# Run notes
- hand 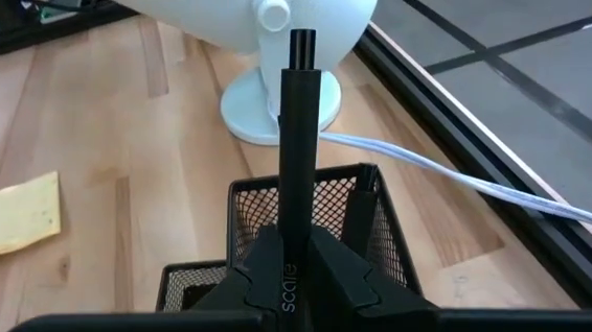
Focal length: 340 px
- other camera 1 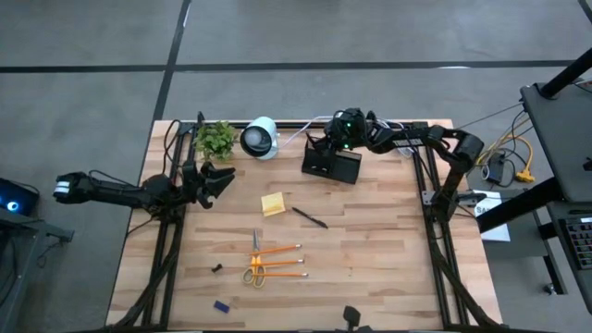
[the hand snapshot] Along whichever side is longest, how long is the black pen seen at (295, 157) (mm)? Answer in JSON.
{"answer_mm": 62}

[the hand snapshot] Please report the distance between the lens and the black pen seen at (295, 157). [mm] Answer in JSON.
{"answer_mm": 89}

